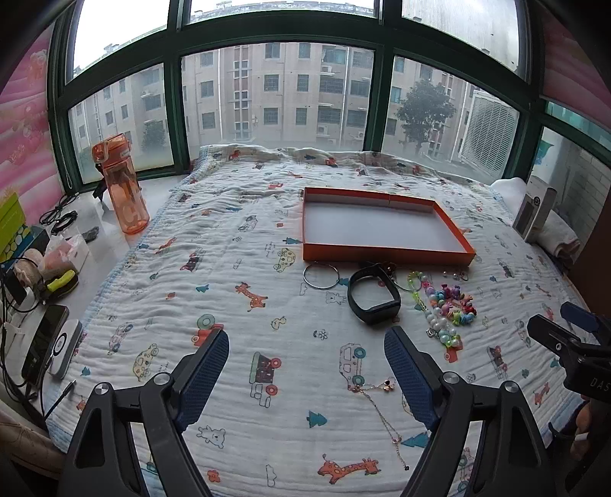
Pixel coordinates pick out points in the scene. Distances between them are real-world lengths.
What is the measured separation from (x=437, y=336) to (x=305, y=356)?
6.38 inches

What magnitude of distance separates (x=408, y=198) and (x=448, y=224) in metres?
0.106

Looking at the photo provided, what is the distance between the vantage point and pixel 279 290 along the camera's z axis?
0.297 metres

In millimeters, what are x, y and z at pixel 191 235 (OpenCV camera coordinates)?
(-200, -54, 375)

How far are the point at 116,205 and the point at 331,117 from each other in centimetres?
60.9

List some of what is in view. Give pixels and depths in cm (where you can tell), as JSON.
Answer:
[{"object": "empty orange tray", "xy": [386, 255], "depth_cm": 33.3}, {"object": "silver hoop", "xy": [321, 276]}, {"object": "phone", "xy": [44, 344]}, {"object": "orange water bottle", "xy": [121, 184]}, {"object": "white box", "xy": [535, 208]}, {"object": "black wristband", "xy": [374, 293], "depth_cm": 29.9}]

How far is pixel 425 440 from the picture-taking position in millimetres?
155

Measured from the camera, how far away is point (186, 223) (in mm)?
396

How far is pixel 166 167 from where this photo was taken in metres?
0.657

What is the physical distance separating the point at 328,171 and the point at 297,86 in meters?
0.280

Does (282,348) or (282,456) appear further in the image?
(282,348)

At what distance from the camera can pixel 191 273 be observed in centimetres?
31.1

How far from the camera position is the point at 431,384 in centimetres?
6.6

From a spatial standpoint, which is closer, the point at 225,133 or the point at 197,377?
the point at 197,377

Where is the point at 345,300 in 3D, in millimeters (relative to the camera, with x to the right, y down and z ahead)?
(48, 43, 288)

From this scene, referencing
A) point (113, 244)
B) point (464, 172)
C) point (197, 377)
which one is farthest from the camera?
point (464, 172)

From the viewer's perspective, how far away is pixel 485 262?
0.364 metres

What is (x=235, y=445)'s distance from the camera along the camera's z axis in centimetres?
15.4
